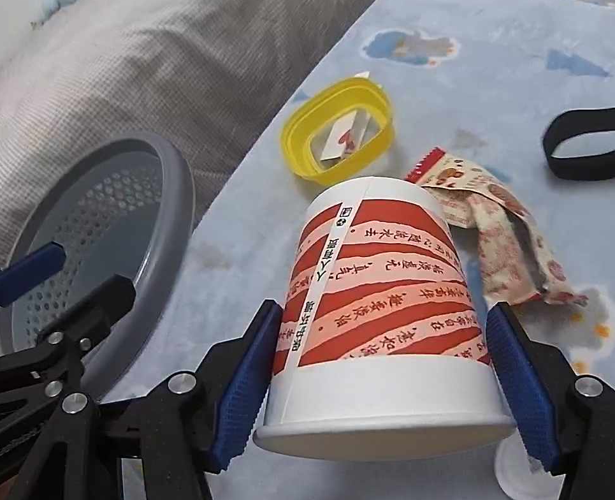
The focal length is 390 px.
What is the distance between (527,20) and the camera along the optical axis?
26.5 cm

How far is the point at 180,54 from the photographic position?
47.0cm

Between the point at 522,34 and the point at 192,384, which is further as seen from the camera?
the point at 522,34

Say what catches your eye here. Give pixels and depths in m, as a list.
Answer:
- paper cup (380,311): 0.093 m

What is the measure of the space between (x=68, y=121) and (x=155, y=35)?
16.1 centimetres

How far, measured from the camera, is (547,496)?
119 mm

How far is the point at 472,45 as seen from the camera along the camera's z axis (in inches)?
10.56

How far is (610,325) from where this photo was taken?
141 millimetres

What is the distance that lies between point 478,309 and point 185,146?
48.0 centimetres

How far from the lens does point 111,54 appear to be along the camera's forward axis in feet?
1.380

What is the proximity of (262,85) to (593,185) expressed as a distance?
53.3cm

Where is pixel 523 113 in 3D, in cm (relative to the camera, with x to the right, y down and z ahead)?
(14.0, -8.9, 21.7)

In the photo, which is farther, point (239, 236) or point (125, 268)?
point (125, 268)

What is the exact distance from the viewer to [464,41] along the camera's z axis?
274mm

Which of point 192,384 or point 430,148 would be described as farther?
point 430,148

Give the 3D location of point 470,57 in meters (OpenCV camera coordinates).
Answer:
(0.124, -0.152, 0.262)

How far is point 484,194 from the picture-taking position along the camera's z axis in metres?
0.165

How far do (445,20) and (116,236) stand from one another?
433 mm
